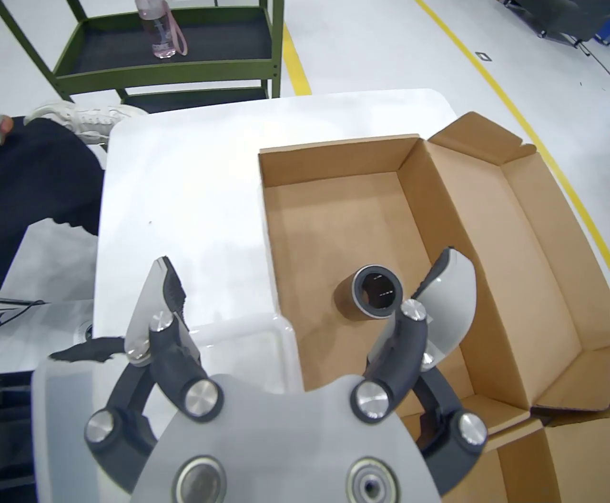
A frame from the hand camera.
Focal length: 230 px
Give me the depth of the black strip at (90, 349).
About 15.6 cm.

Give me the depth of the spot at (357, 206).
About 31.5 cm.

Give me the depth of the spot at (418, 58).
About 142.2 cm.

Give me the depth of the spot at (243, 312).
About 26.6 cm.

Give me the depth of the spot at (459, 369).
About 24.9 cm.

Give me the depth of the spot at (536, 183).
About 33.0 cm.

